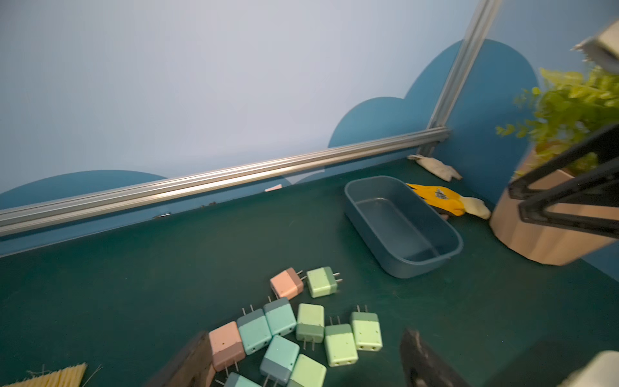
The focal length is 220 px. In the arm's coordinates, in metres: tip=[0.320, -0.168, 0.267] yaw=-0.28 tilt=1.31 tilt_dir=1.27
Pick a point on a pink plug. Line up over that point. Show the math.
Pink plug: at (226, 345)
Going straight down, the gripper lands: below the picture
Offset right in the picture ~ -0.092 m
Offset up in the picture ~ 0.062 m
Picture right, in the arm's axes = (cos(yaw), sin(yaw)) = (cos(-0.28), sin(-0.28)) = (0.961, -0.276)
Picture up, in the arm's axes = (-sin(yaw), cos(yaw)) = (0.276, 0.961)
Move = offset right * picture right + offset up * picture up = -0.092 * (0.961, -0.276) + 0.062 * (0.276, 0.961) = (-0.071, 0.085) m
Target = tip + move = (0.320, -0.168) + (-0.071, 0.085) = (0.249, -0.083) m
Distance to move = sqrt((-0.071)**2 + 0.085**2) = 0.111 m
Lined up already (within 0.02 m)? 0.111 >= 0.02, so no
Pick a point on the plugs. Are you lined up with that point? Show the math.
Plugs: at (309, 323)
Going straight down, the gripper lands: below the picture
Offset right in the picture ~ 0.020 m
Offset up in the picture ~ 0.091 m
Picture right, in the arm's axes = (cos(yaw), sin(yaw)) = (cos(-0.28), sin(-0.28)) = (0.961, -0.276)
Picture up, in the arm's axes = (-sin(yaw), cos(yaw)) = (0.276, 0.961)
Move = offset right * picture right + offset up * picture up = 0.020 * (0.961, -0.276) + 0.091 * (0.276, 0.961) = (0.044, 0.082) m
Target = tip + move = (0.320, -0.168) + (0.044, 0.082) = (0.364, -0.086) m
Distance to move = sqrt(0.044**2 + 0.082**2) = 0.093 m
Lined up (within 0.02 m)? 0.093 >= 0.02, so no
